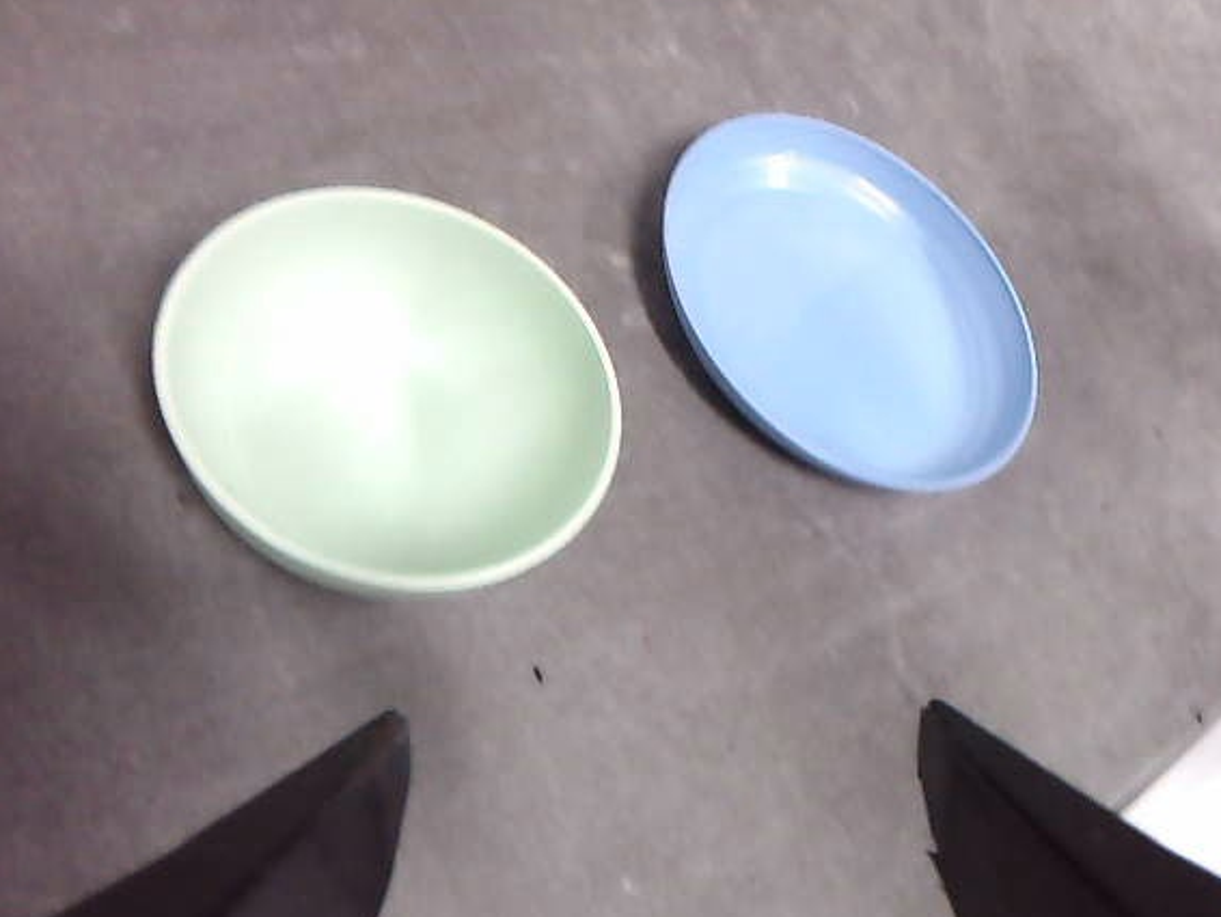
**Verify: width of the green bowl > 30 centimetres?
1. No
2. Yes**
1.

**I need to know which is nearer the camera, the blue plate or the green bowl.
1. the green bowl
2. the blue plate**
1.

